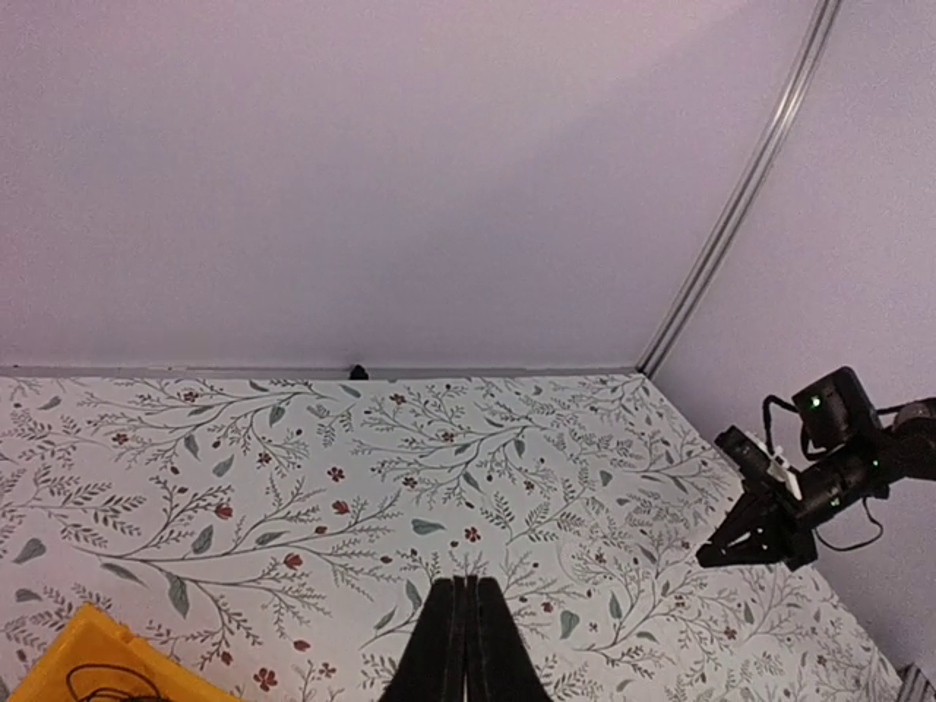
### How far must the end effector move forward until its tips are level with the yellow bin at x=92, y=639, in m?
around 0.039 meters

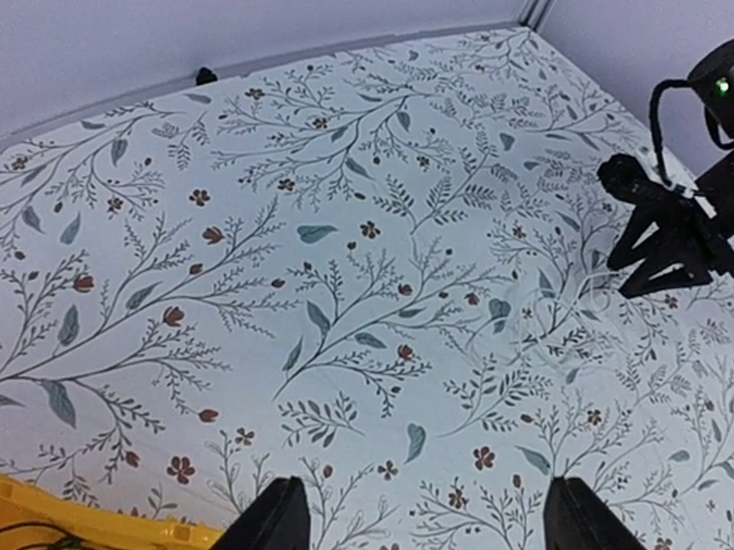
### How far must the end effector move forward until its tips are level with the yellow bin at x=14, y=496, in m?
around 0.031 meters

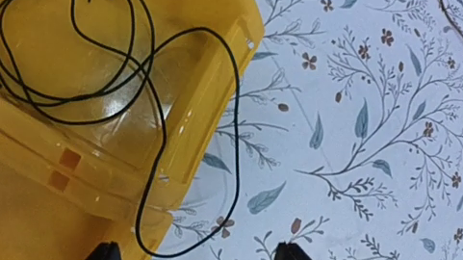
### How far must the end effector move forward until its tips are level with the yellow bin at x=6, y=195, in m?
around 0.065 meters

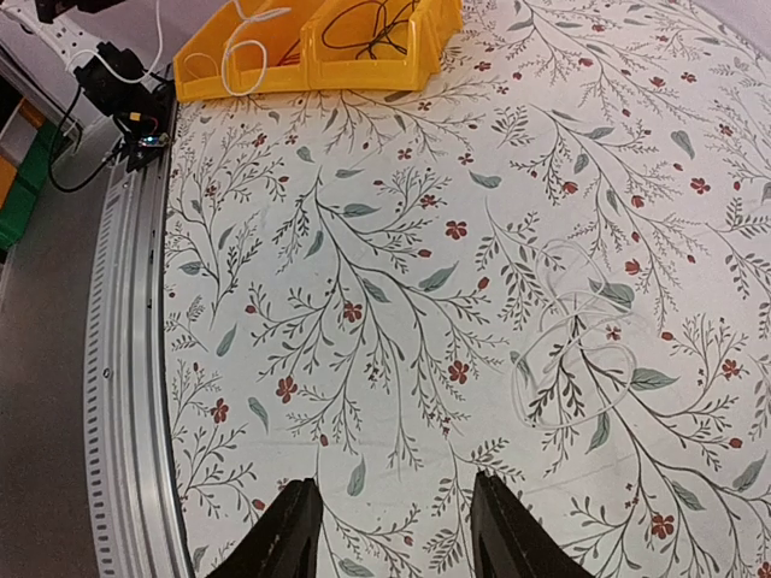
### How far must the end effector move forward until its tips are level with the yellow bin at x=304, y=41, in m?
around 0.368 meters

